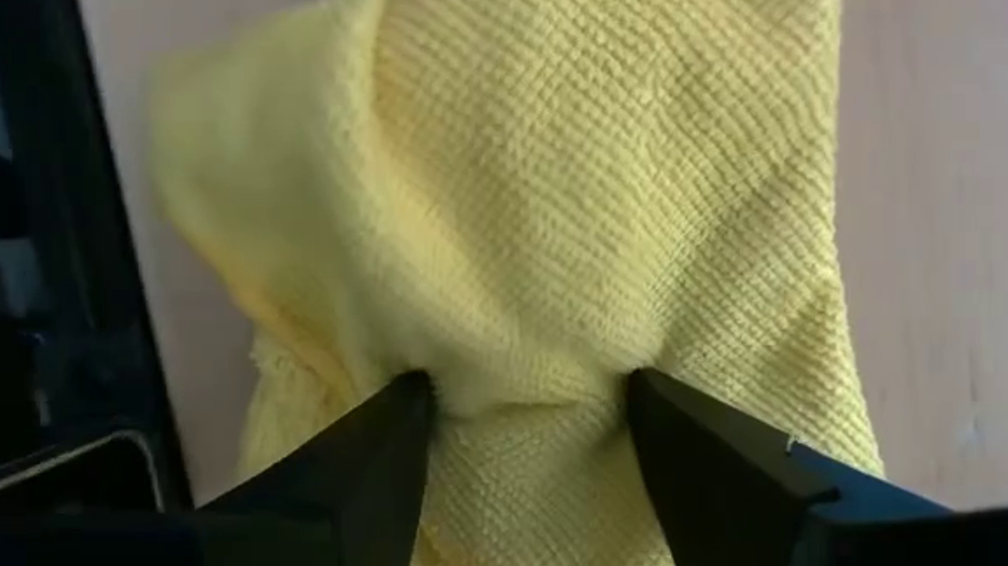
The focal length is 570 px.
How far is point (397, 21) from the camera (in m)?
0.09
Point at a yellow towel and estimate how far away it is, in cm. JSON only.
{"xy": [496, 172], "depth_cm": 8.8}
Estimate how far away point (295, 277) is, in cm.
10.3
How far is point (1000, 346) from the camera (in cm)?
11.3
